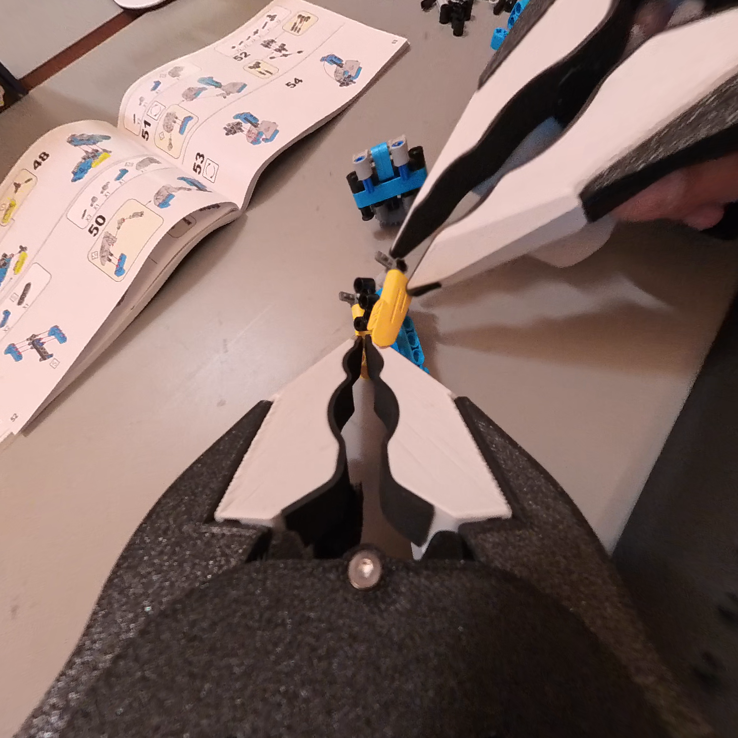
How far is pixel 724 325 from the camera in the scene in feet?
0.51

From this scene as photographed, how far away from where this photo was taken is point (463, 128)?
115mm

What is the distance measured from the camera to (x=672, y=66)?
74 millimetres

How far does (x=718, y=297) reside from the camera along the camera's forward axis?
0.16 metres

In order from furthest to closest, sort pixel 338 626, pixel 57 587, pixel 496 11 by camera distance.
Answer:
pixel 496 11 > pixel 57 587 > pixel 338 626

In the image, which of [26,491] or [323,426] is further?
[26,491]

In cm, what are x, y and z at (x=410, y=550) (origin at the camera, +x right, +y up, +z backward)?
(1.9, -8.1, -13.8)

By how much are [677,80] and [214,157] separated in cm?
22.0

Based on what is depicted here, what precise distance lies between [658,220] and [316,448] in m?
0.23

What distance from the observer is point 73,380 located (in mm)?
171

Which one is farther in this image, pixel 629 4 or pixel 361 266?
pixel 361 266

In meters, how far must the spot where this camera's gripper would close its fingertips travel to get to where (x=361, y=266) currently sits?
0.05

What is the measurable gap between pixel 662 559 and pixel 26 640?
0.27m

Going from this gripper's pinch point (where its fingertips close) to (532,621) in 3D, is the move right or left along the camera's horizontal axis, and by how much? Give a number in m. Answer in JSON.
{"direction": "right", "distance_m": 0.024}

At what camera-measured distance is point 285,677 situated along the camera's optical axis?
0.133ft

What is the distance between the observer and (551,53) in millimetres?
96

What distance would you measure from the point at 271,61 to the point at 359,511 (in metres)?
0.32

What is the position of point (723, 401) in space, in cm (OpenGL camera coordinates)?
(15.3, -1.4, -13.3)

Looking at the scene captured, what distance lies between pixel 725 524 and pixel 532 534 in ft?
0.38

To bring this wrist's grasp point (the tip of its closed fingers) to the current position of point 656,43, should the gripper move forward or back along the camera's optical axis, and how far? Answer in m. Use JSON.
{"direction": "back", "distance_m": 0.076}

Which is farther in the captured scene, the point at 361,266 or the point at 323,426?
the point at 361,266

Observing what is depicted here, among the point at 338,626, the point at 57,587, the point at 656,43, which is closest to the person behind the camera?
the point at 338,626

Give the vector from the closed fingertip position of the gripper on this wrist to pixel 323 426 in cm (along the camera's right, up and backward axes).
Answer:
(-1.2, -3.0, 6.8)

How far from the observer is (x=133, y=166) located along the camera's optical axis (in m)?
0.19

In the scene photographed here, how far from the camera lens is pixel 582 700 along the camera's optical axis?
39mm

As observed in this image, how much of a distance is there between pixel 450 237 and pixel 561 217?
0.110ft

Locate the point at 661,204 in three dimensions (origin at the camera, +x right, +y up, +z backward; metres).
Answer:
(0.089, 0.050, -0.094)
